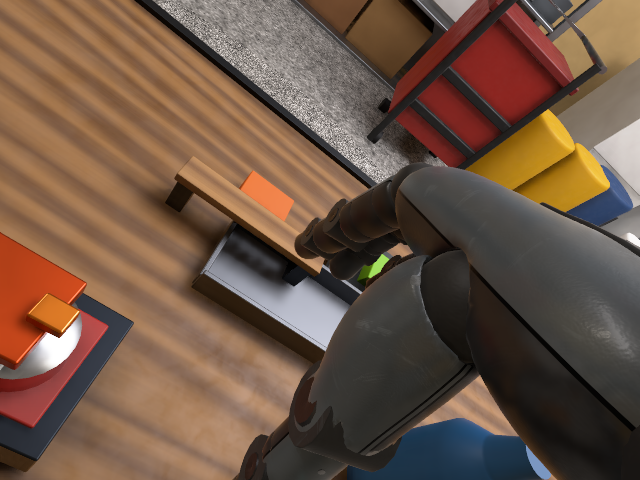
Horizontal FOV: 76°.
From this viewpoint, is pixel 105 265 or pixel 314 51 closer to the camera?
pixel 105 265

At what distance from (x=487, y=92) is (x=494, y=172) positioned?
87.5cm

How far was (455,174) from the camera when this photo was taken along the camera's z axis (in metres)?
0.11

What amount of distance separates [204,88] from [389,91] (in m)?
2.88

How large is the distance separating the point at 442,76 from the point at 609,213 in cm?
183.3

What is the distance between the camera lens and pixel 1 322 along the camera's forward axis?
0.866 feet

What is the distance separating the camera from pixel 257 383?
539 millimetres

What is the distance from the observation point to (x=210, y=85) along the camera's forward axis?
0.77 metres

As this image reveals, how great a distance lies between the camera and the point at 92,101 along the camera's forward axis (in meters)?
0.60

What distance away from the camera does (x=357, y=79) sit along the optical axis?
122.98 inches

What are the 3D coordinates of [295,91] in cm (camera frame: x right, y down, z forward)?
(-15.2, -91.9, 253.3)

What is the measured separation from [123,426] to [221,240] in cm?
25.5

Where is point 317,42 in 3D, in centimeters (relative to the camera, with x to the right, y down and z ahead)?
(-1.9, -146.2, 303.2)

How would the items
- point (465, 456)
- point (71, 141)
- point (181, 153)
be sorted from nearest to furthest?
point (465, 456)
point (71, 141)
point (181, 153)

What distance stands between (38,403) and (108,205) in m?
0.28

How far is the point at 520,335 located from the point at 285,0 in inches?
138.10

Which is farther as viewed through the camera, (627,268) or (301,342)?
(301,342)

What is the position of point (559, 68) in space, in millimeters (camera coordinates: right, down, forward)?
(1278, -915, 2185)

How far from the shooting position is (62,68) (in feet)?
1.97

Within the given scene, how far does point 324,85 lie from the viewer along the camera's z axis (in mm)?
2782

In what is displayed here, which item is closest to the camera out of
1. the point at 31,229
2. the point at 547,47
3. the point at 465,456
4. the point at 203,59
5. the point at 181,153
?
the point at 465,456

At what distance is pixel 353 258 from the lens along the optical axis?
21.2cm

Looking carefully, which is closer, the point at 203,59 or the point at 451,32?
the point at 203,59
